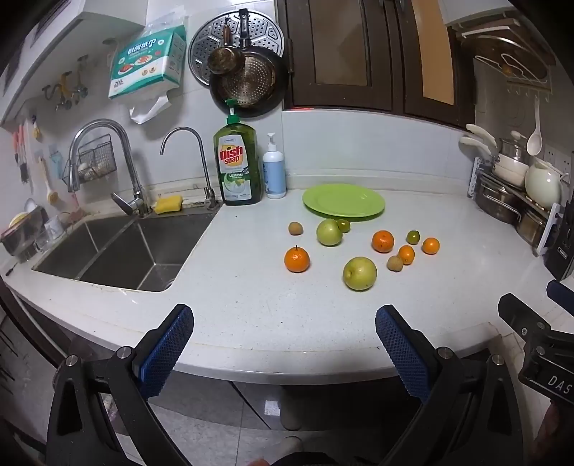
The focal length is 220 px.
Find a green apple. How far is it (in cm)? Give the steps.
Pixel: (359, 272)
Opposite edges: (360, 256), (360, 290)
Size in the image = 290 - 256 = 34 px
Real size ≈ 4.9 cm
Distance from the camera = focal length × real size / size in the image = 220 × 4.9 / 34 = 31.7 cm
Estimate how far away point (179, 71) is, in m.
0.451
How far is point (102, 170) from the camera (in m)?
0.612
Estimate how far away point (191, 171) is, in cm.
67.4
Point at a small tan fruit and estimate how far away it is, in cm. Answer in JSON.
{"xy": [296, 228], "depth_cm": 44.5}
